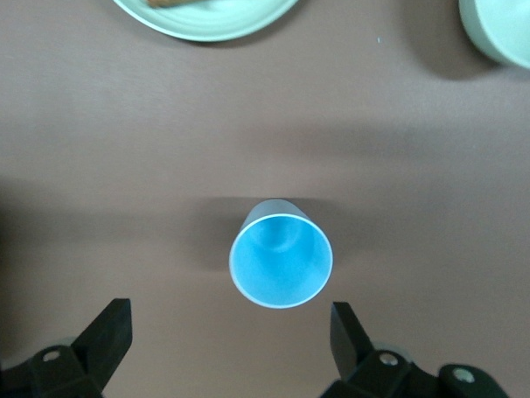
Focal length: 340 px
<question>What's the straight-line gap from fingertip to the sky-blue cup located at (280, 261)?
A: 7 cm
B: 17 cm
C: 11 cm</question>
<answer>B</answer>
